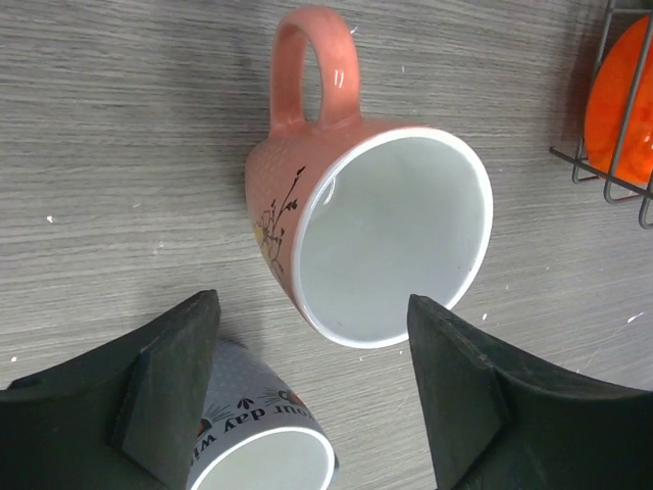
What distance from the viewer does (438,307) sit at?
12.5 cm

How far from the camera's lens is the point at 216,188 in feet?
0.724

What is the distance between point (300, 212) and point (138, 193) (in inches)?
4.33

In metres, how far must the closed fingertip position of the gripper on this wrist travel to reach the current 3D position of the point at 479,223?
0.071

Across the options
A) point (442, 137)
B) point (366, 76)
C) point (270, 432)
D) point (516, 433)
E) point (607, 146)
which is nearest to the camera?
point (516, 433)

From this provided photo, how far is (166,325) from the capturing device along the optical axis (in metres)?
0.107

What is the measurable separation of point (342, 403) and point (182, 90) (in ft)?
0.769

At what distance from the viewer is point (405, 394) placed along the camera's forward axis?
34.8cm

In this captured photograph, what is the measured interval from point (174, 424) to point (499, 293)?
0.305 meters

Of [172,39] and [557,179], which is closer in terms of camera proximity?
[172,39]

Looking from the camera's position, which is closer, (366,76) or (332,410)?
(366,76)

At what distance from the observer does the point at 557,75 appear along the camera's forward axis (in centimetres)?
29.5

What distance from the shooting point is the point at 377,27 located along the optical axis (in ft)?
0.746

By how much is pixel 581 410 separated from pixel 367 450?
0.335 metres

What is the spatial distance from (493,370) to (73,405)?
6.9cm

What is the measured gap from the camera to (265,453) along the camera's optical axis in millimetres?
186

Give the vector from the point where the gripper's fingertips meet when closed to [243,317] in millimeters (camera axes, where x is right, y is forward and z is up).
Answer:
(-43, 106, -24)

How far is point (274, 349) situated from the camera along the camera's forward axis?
0.899 ft

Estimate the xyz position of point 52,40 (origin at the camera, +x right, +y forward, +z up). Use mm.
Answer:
(-108, 170, 80)

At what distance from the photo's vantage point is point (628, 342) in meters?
0.488

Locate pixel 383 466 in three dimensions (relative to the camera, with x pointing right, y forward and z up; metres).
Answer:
(0.048, 0.370, -0.186)

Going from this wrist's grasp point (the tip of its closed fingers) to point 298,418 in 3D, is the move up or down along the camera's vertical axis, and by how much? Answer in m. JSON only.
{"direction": "down", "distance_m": 0.055}

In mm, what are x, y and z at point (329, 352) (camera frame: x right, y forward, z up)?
(2, 295, -72)

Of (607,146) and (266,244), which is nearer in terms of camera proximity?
(266,244)

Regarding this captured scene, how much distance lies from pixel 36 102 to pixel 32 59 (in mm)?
16

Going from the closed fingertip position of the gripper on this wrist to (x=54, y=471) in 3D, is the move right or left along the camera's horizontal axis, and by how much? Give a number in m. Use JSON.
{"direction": "left", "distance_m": 0.031}

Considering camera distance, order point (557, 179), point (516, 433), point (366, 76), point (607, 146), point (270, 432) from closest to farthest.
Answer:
point (516, 433) < point (270, 432) < point (366, 76) < point (607, 146) < point (557, 179)
